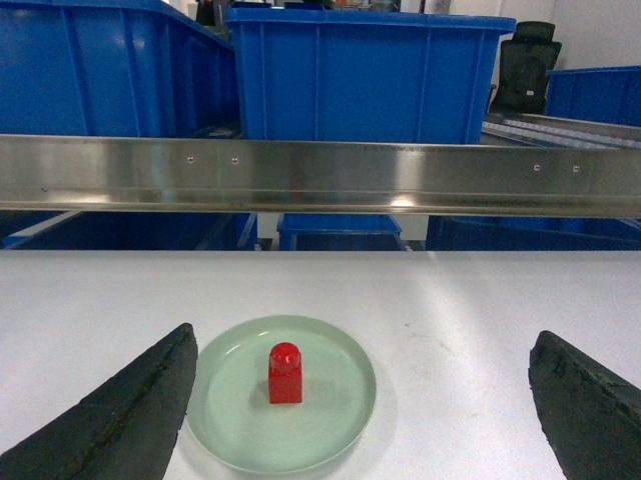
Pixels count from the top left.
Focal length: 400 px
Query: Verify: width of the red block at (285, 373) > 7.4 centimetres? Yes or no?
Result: No.
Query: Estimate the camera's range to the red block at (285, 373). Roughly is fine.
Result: 14 inches.
